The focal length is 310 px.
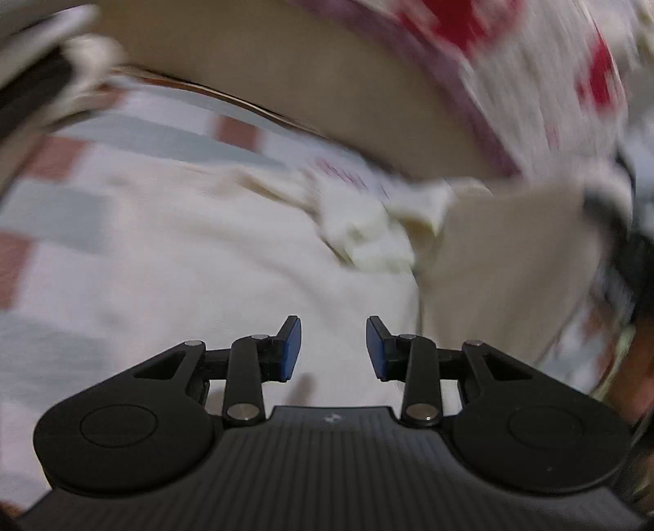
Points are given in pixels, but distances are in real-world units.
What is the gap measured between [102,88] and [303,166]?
0.987 feet

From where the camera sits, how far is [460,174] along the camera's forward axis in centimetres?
58.5

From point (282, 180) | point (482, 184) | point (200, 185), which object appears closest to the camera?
point (200, 185)

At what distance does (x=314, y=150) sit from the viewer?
0.45 metres

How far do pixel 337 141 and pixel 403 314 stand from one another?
31.8 cm

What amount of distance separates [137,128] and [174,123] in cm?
5.2

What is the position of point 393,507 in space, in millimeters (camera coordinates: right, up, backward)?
(10, -41, -36)

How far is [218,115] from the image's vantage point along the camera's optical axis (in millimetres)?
379

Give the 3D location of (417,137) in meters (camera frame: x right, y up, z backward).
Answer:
(0.160, 0.214, -0.514)

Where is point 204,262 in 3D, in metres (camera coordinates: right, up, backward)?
(-0.109, -0.007, -0.253)

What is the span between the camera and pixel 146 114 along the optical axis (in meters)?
0.31

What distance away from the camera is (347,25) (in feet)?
1.12

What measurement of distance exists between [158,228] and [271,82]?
1.004 feet

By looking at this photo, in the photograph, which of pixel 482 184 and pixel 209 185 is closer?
pixel 209 185

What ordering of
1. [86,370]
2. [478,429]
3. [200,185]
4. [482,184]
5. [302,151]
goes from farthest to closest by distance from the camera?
[482,184]
[302,151]
[200,185]
[86,370]
[478,429]

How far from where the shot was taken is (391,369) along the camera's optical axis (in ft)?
0.34

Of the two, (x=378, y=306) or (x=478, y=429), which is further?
(x=378, y=306)

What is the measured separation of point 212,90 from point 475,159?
0.51 metres

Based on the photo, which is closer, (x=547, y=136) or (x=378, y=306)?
(x=378, y=306)

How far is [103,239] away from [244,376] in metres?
0.22

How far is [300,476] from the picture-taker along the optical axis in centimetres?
4.3

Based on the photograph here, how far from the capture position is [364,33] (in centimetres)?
35.2

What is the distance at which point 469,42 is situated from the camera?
0.33 meters
